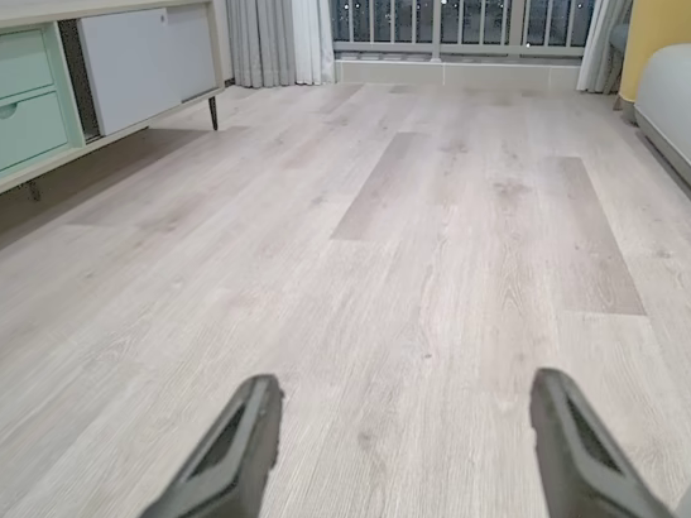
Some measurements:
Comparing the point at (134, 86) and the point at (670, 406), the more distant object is the point at (134, 86).
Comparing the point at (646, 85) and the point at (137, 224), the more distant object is the point at (646, 85).
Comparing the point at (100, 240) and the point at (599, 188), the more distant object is the point at (599, 188).
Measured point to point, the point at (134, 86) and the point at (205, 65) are 0.5 metres apart.
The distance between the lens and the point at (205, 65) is 2.6 metres.
